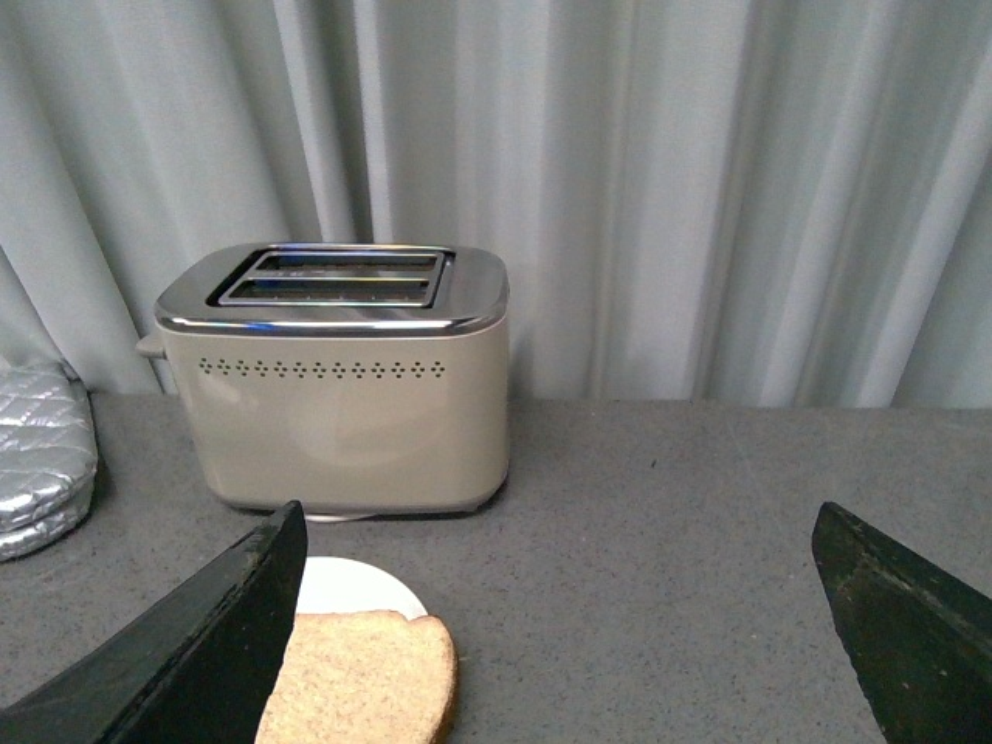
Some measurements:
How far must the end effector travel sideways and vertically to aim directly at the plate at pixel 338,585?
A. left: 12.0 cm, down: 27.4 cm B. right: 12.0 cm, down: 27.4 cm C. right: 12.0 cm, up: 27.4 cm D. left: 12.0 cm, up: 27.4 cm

A

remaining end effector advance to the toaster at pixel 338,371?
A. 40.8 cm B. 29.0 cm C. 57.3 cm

B

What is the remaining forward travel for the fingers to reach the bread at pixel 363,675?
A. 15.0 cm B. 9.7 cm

A

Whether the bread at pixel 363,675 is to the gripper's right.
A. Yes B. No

B

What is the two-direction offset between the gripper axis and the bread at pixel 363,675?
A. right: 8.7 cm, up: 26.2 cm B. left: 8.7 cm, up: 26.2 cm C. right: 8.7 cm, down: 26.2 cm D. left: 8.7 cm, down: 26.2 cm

D

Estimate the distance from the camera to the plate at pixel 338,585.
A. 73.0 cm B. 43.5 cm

B

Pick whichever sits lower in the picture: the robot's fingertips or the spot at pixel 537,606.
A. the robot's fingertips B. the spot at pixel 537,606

B

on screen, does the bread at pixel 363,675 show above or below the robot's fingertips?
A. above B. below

B

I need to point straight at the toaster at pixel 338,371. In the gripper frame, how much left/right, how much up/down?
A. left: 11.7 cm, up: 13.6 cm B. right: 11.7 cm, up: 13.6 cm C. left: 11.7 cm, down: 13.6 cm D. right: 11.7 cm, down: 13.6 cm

C

